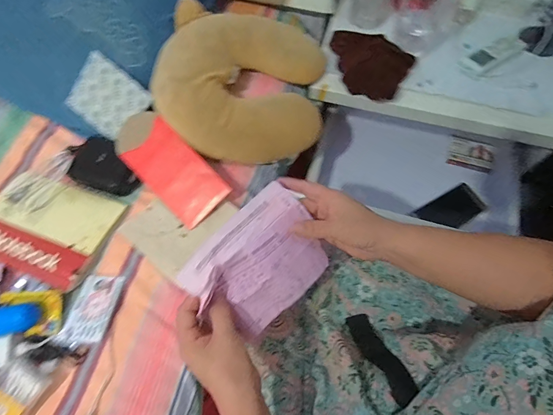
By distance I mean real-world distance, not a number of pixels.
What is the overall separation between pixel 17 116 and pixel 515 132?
33.46 inches

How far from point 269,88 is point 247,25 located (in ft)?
0.368

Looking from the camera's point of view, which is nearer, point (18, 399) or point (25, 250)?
point (18, 399)

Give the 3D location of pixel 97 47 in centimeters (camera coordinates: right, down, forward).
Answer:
(-28.3, -25.2, 53.2)

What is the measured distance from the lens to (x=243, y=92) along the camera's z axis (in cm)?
59.4

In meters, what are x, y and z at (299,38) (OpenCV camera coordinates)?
(0.042, -0.310, 0.619)

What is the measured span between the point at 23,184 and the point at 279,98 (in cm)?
42.3

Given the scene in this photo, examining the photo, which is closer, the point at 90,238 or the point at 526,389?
the point at 526,389

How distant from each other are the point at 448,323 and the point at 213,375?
32.5cm

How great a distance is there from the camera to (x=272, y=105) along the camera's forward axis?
0.514 m

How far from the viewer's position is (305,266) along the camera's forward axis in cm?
40.3

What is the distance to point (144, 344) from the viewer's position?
1.420ft

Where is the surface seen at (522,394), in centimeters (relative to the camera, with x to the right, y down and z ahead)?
(18.2, 13.8, 24.9)

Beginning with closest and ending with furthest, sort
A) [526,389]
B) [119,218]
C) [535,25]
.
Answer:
[526,389]
[119,218]
[535,25]

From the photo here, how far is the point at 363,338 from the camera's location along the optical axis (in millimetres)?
471

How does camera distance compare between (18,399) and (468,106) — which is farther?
(468,106)

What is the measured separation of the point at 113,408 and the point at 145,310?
114 millimetres

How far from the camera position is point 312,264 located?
40.8 centimetres

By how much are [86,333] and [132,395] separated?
0.095 metres

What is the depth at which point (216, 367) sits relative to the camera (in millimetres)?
323

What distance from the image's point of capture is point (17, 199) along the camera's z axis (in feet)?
1.669

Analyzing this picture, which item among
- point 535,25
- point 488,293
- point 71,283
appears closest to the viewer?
point 488,293

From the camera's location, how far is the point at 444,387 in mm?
294
